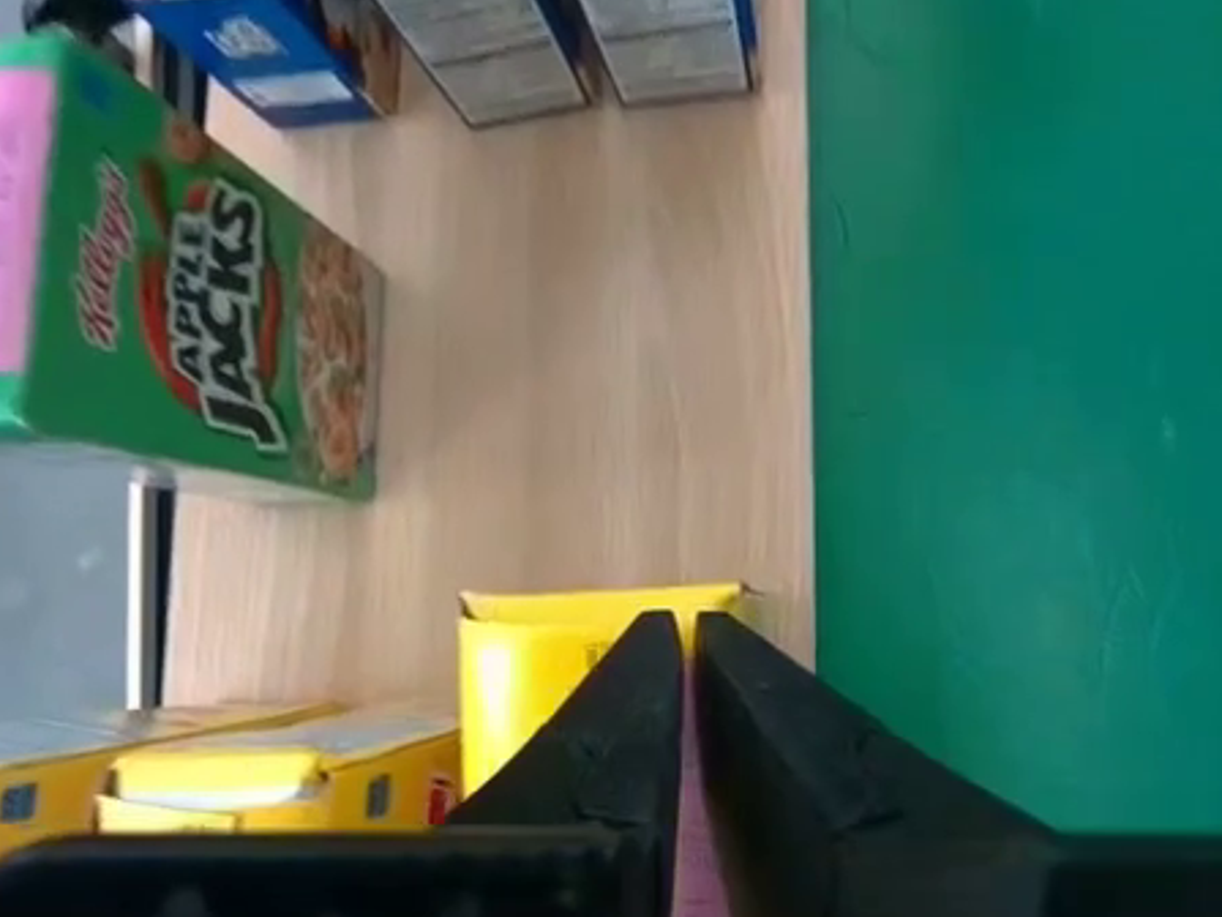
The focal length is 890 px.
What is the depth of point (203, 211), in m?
0.190
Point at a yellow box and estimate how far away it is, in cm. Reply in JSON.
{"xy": [533, 637], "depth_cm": 11.7}
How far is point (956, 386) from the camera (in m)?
0.270
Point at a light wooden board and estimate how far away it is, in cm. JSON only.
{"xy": [587, 238], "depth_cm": 25.6}
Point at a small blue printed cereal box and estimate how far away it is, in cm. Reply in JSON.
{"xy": [304, 50], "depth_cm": 23.8}
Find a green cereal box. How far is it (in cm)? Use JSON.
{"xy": [121, 309], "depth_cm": 16.8}
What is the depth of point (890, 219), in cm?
27.9
